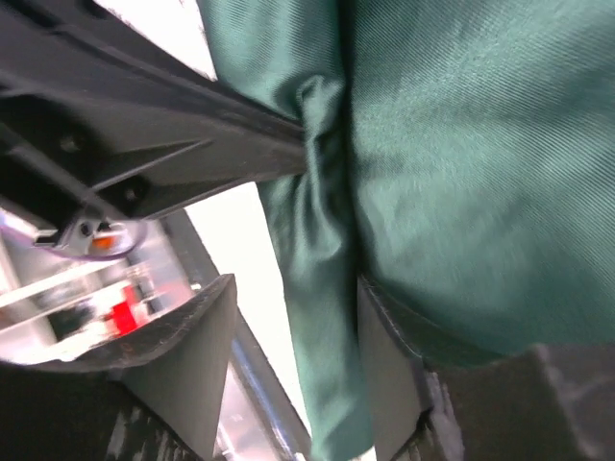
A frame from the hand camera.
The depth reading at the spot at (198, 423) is 3.9 in.
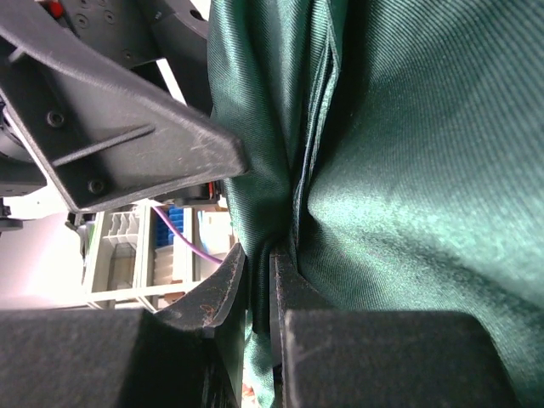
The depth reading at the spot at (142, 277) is 89.9 in.
